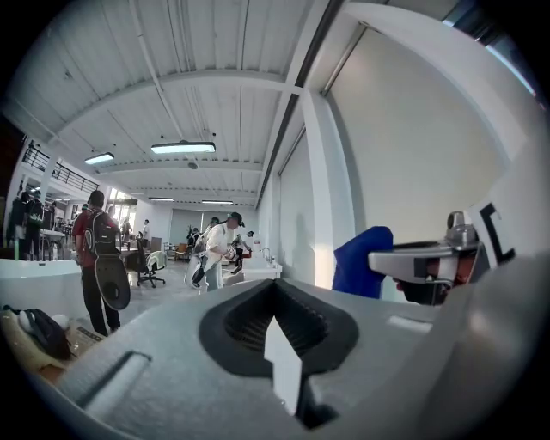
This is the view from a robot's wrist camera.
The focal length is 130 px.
Input: I need the depth offset of the surface at 283,137 relative to the surface at 333,109, please. Reply in plain English.
Output: Close to 98 centimeters.
Input: I need the depth offset of the surface at 224,143 relative to the surface at 373,219, please. Reply in plain English.
Output: Close to 161 centimeters.
Input: I need the depth offset of the surface at 211,138 relative to the cloth at 361,262, please. Reply in plain English.
Output: Close to 189 centimeters.
Input: At what distance from the camera does the surface at 357,183 appear? Reply in plain English.
Output: Approximately 74 centimeters.
